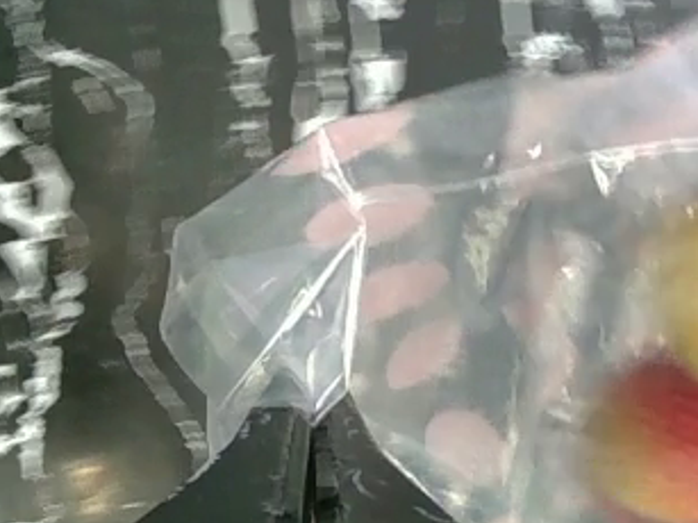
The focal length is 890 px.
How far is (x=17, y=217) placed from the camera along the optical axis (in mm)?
250

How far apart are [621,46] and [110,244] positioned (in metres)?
0.382

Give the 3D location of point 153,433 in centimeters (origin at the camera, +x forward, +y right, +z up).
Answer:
(28.4, -6.3, -5.6)

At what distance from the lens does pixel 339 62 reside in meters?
0.353

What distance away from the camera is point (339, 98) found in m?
0.353

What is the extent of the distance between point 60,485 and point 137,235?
8.0cm

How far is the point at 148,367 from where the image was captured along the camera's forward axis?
28.3 cm

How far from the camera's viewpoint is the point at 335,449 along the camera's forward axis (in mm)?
109

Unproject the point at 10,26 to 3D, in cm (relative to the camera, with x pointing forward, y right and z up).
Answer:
(24.9, -9.6, 6.6)

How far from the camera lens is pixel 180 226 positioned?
0.962ft

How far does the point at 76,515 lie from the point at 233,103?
146 millimetres

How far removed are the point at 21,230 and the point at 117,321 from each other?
4.2cm

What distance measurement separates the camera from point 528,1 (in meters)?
0.462

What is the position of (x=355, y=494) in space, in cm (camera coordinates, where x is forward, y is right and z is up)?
(9.3, 0.1, -2.5)

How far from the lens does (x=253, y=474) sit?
99 millimetres

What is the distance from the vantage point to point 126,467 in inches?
10.86
